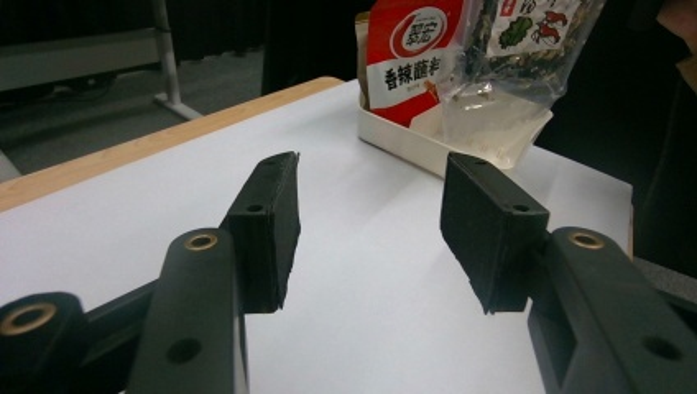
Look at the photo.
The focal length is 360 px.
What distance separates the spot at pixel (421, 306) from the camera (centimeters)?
30.4

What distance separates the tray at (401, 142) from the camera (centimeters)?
47.2

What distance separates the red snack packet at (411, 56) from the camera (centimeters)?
46.5

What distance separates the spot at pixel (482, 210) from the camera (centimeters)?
8.7

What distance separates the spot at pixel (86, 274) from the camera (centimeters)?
28.1

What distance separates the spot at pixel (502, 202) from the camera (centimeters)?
8.1

